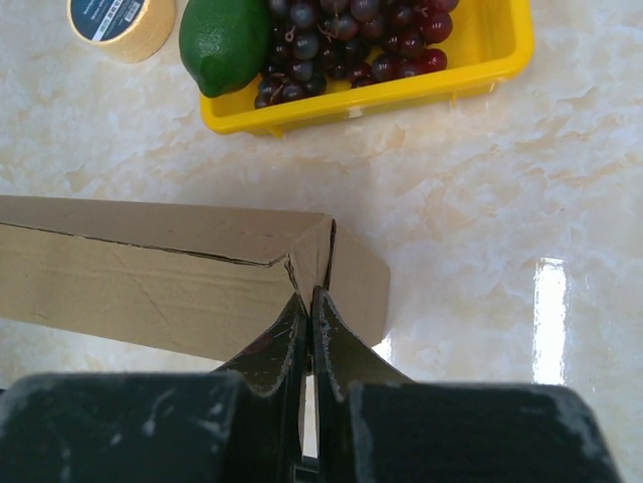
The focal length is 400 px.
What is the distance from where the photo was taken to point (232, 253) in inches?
6.13

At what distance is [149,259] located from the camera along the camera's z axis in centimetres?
17.7

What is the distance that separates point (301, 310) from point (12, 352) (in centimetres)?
49.1

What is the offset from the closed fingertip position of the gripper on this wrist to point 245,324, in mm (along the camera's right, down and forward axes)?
(-28, 13, 15)

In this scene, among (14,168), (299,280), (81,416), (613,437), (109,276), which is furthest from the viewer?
(14,168)

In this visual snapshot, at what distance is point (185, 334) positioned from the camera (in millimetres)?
177

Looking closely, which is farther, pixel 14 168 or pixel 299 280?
pixel 14 168

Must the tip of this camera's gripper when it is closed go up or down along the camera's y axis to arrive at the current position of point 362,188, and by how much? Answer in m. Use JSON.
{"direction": "up", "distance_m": 0.069}

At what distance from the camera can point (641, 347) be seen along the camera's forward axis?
0.28 m

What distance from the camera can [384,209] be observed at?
0.34 meters

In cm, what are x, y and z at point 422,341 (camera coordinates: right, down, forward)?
(8.2, 7.8, 31.8)

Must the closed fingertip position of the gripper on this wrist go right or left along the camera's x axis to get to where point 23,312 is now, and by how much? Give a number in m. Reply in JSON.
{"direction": "left", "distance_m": 0.160}

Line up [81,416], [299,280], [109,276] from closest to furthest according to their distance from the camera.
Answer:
[81,416] → [299,280] → [109,276]

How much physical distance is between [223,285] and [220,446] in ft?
0.46

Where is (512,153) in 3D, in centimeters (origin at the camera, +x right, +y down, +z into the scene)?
(15.1, -7.2, 30.8)

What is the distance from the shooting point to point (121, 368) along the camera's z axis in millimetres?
403

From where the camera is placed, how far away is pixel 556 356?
290 millimetres

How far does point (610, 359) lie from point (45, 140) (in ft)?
1.95

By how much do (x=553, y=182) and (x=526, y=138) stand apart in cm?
4.0

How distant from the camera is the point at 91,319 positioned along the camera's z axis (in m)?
0.20

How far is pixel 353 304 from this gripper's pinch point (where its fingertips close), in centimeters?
8.1

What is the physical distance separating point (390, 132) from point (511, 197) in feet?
0.37

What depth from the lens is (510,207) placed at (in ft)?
1.00

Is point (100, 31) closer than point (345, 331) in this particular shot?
No

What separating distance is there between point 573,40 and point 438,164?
0.14 meters

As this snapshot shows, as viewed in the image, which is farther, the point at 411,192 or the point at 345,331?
the point at 411,192

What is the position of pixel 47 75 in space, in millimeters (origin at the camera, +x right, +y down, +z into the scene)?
(-325, -200, 462)
